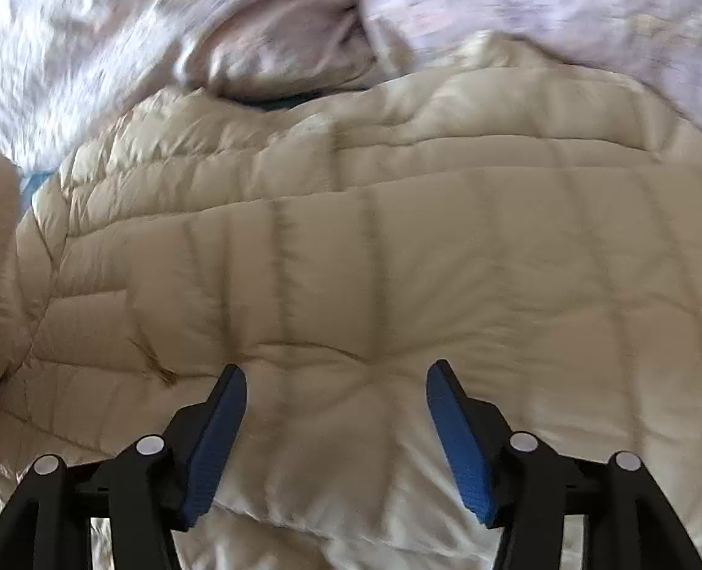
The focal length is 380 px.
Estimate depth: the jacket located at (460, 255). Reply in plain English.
Measured from the camera, the jacket located at (460, 255) is 15.1 centimetres away.
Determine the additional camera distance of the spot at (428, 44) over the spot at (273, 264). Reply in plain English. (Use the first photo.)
Subtracting the depth of the spot at (273, 264) from that of the spot at (428, 44) gives 4.9 centimetres.
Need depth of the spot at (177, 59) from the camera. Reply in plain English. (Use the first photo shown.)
The distance between the lens and the spot at (177, 59) is 22.1 centimetres.
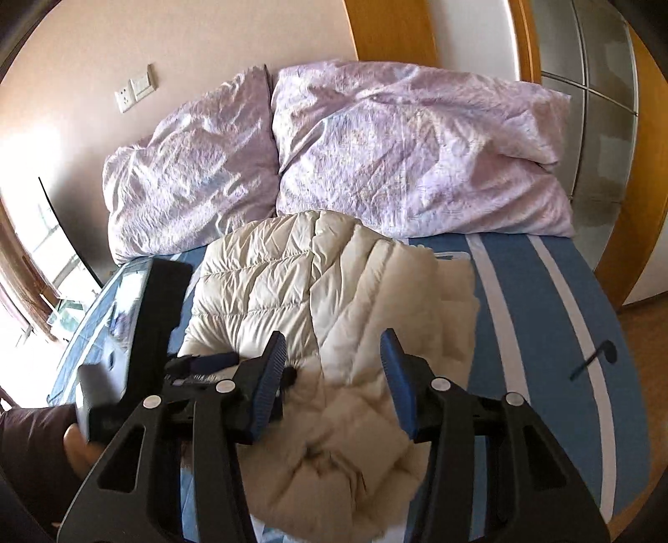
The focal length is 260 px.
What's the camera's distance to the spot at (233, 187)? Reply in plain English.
Looking through the camera, the spot at (233, 187) is about 47.6 centimetres away.
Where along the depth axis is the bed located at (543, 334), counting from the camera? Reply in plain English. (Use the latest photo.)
From the look of it, the bed located at (543, 334) is 24.3 centimetres from the camera.
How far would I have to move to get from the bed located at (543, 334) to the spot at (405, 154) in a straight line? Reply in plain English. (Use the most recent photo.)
The segment joining the bed located at (543, 334) and the spot at (405, 154) has a length of 31.8 centimetres.
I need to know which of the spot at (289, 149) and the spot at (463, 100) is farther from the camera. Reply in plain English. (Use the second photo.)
For the spot at (289, 149) versus the spot at (463, 100), the deeper object is the spot at (289, 149).
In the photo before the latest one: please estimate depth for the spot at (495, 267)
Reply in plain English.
The spot at (495, 267) lies at roughly 14.8 centimetres from the camera.
